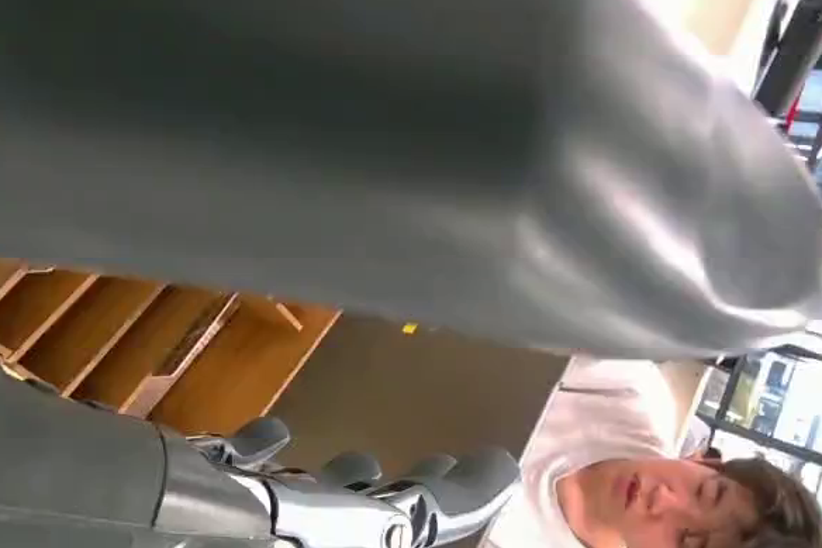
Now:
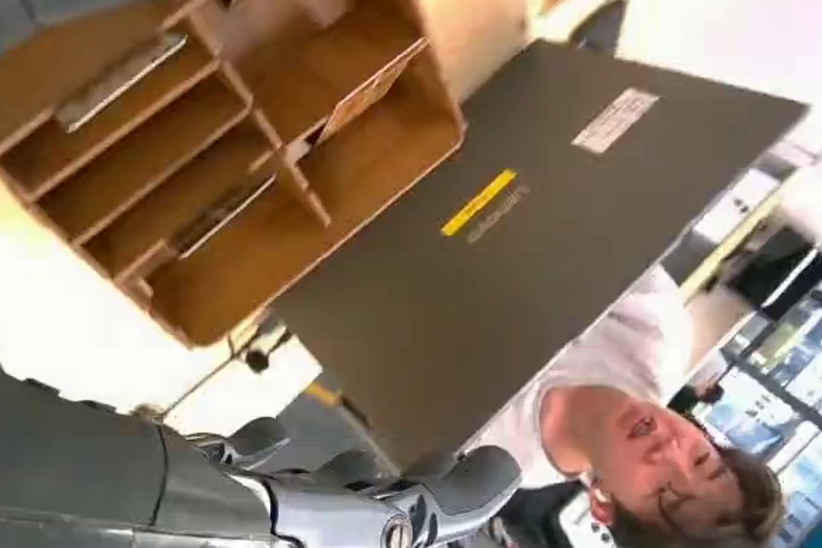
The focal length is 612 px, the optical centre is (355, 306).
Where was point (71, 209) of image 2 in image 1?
[55, 365]
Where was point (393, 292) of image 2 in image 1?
[375, 399]
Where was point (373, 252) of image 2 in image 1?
[345, 371]
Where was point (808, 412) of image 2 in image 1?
[803, 452]
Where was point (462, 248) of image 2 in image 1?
[426, 340]
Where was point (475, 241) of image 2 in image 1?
[436, 330]
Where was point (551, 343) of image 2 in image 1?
[537, 392]
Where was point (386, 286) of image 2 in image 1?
[366, 396]
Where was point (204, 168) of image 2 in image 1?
[174, 301]
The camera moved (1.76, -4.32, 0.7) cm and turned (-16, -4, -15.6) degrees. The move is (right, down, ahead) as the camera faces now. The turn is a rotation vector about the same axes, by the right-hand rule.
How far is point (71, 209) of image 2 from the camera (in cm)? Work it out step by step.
Match in image 1: (55, 365)
Lens distortion: small
With the camera's turn undone = (55, 365) rotated by (16, 4, 15.6) degrees = (116, 118)
Shift in y = 118 − 209 = -91 px
Pixels from centre = 118 − 306 = -188 px
Depth = (focal length × move down − pixels from centre × move ahead) ÷ shift = (612 × (-4.32) − (-188) × 0.7) ÷ (-91) = (-2643.84 − (-131.6)) ÷ (-91) = -2512.24 ÷ (-91) = 27.6 cm
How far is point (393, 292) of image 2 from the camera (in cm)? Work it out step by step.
Match in image 1: (375, 399)
Lens distortion: small
With the camera's turn undone = (375, 399) rotated by (16, 4, 15.6) degrees = (415, 237)
Shift in y = 237 − 292 = -55 px
Pixels from centre = 237 − 306 = -69 px
Depth = (focal length × move down − pixels from centre × move ahead) ÷ shift = (612 × (-4.32) − (-69) × 0.7) ÷ (-55) = (-2643.84 − (-48.3)) ÷ (-55) = -2595.54 ÷ (-55) = 47.2 cm
